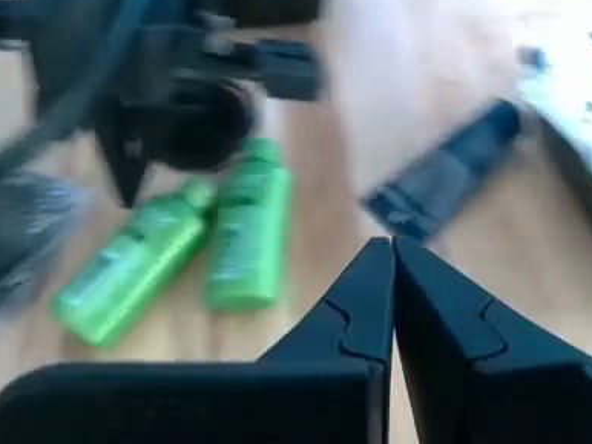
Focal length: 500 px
To slide the dark blue squeeze tube until it touches the green bottle at pixel (100, 305), which way, right or left, must the dark blue squeeze tube be pushed as seen in the image?
Left

Taking min over x of the image's centre point and the dark blue squeeze tube, which would be picked, the centre or the object?
The centre

If you index the photo as a matrix with rows counted from the top, does the green bottle at pixel (100, 305) sit in an earlier row than the dark blue squeeze tube?
No

Reading the image line by line, starting at the top like a page of text, which of the dark blue squeeze tube or the green bottle at pixel (100, 305) comes earlier?
The dark blue squeeze tube

